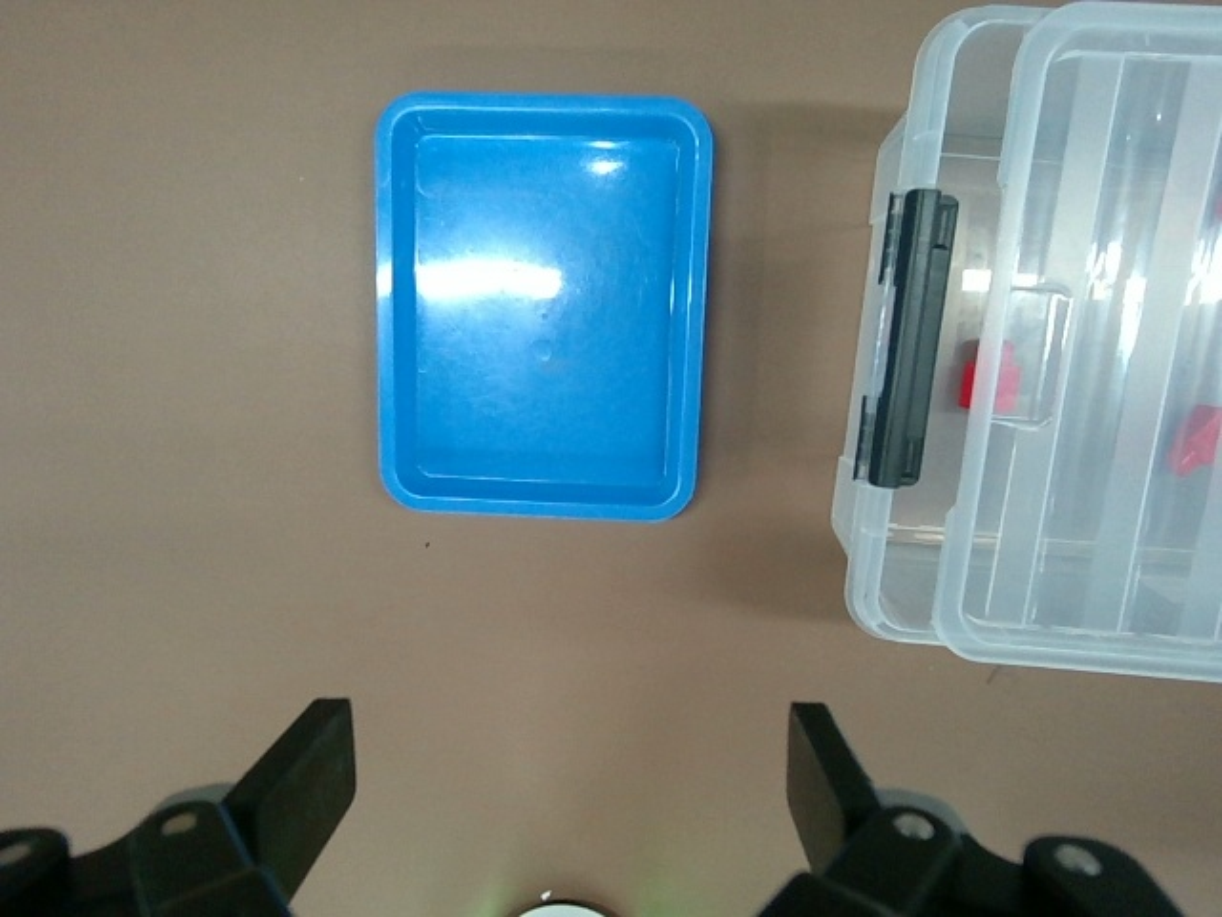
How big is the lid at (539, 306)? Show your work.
True span ≈ 32.7 cm
Edges: (534, 514), (545, 96)
Apparent span = √((545 − 534)² + (514 − 96)²) = 418 px
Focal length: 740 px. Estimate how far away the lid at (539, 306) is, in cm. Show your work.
Distance = focal length × true span / apparent span = 740 × 32.7 / 418 = 57.9 cm
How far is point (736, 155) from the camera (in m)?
0.591
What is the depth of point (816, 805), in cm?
12.7
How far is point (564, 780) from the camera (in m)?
0.689
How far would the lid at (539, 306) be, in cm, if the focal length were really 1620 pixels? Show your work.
Distance = focal length × true span / apparent span = 1620 × 32.7 / 418 = 126.7 cm
